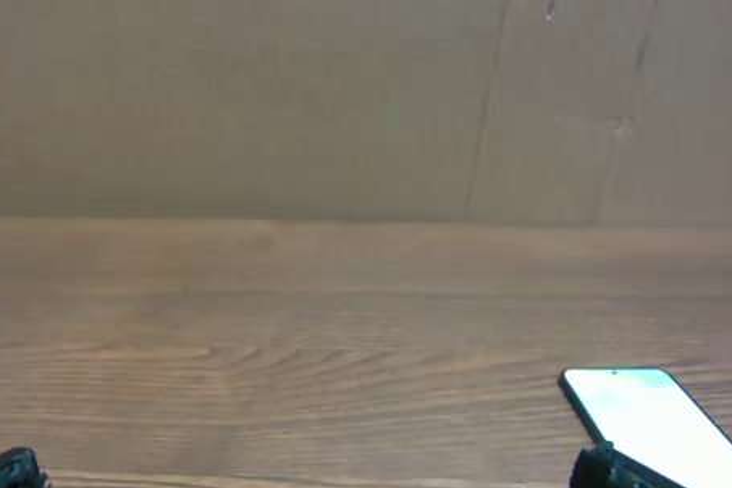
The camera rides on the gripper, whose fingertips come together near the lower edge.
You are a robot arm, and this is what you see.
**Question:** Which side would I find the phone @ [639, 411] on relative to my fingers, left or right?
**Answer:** right

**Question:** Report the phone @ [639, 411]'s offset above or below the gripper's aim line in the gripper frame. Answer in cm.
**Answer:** 14.1 down

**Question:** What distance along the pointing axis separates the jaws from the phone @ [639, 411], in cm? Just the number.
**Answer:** 19.3

